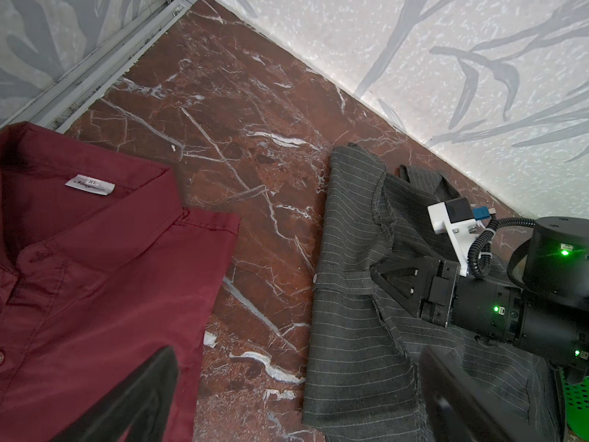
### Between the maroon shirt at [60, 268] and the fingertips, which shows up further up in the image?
the maroon shirt at [60, 268]

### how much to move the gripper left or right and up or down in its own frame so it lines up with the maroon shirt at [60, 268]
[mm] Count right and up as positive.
-196, -38

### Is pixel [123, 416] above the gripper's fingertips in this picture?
no

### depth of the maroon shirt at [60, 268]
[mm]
206

